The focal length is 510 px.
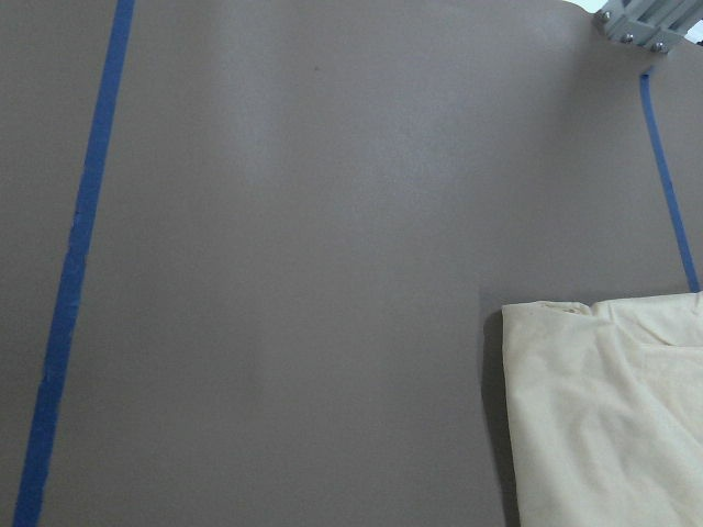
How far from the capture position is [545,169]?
361 millimetres

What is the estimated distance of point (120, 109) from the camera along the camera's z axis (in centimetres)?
28.5

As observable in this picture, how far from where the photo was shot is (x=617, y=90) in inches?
16.28

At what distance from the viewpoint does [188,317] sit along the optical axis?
25.7 centimetres

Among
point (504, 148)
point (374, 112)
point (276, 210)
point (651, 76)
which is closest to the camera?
point (276, 210)

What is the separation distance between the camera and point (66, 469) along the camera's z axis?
0.724ft

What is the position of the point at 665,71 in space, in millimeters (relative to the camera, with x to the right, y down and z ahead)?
(271, -169, 440)

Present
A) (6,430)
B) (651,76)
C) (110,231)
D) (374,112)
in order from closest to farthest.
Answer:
(6,430) → (110,231) → (374,112) → (651,76)

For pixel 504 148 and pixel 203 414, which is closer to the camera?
pixel 203 414

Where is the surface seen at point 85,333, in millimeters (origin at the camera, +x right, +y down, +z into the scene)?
(-126, 32, 241)

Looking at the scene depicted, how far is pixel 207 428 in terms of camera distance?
242mm

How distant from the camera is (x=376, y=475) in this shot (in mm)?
257

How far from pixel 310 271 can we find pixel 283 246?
2.0 cm

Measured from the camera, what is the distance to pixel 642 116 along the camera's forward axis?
0.411 meters

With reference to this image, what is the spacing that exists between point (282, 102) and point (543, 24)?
0.788ft

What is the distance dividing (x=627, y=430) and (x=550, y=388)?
0.184ft

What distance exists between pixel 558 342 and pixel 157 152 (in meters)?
0.257

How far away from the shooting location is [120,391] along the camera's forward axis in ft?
0.777

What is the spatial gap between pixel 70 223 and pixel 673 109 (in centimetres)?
45.8

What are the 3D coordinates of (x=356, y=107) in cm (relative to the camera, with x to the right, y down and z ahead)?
(0.3, -10.4, 33.2)

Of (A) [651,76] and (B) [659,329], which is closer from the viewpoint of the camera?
(B) [659,329]

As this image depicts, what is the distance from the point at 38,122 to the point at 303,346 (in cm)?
18.3
